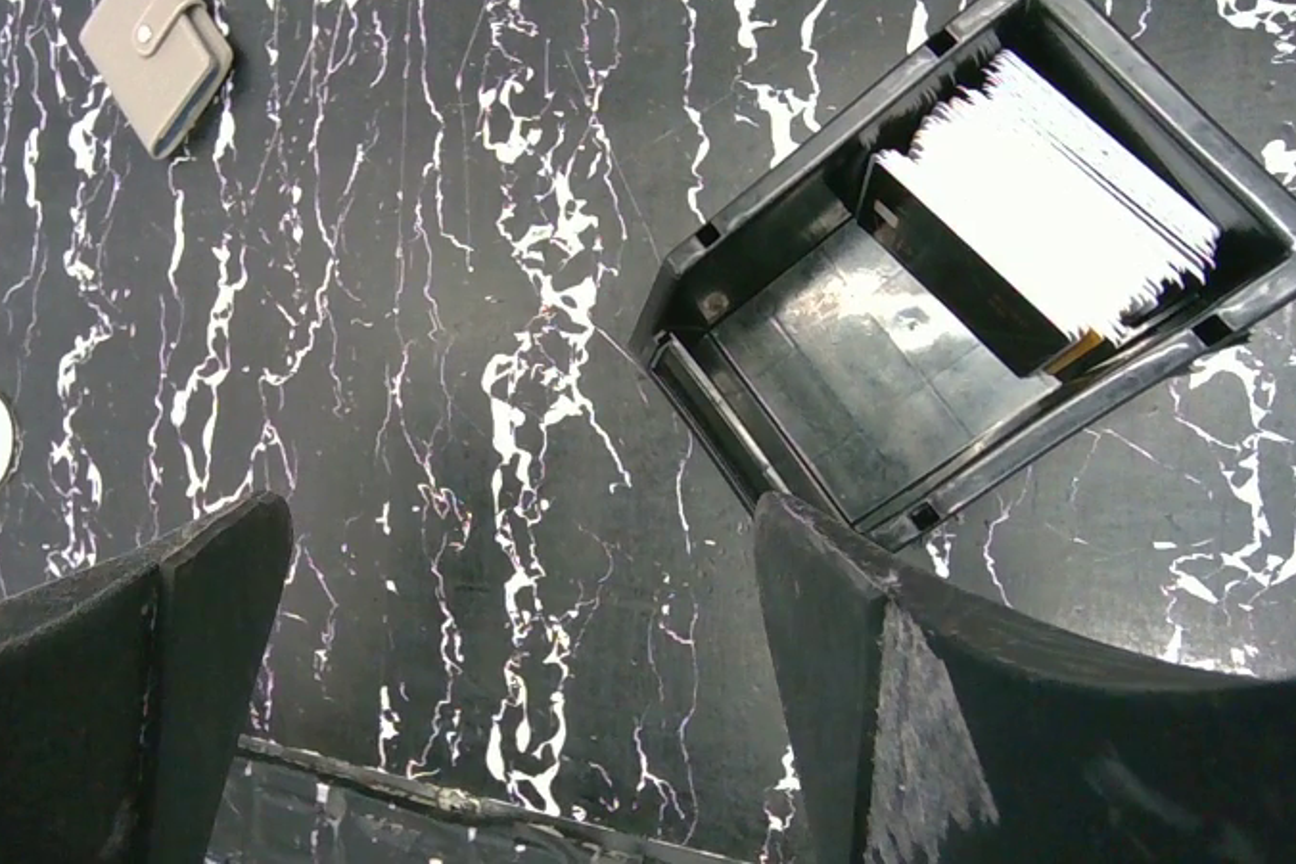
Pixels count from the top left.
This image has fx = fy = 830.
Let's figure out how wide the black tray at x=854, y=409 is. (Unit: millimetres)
117

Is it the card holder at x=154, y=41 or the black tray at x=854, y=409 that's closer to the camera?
black tray

